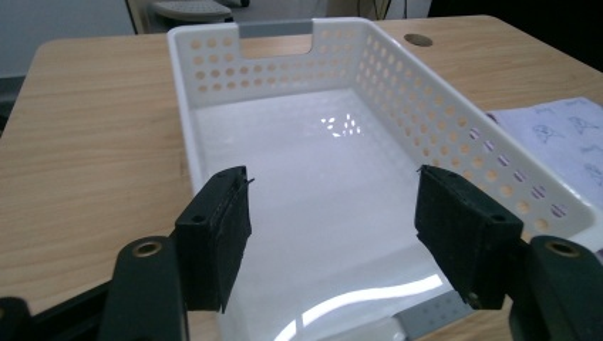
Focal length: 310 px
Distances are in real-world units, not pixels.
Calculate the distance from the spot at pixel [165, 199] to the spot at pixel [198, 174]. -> 10.6 centimeters.
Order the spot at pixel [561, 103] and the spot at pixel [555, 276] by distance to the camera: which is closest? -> The spot at pixel [555, 276].
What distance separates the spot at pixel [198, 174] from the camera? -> 16.3 centimeters.
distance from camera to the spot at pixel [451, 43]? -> 52.0 centimeters.
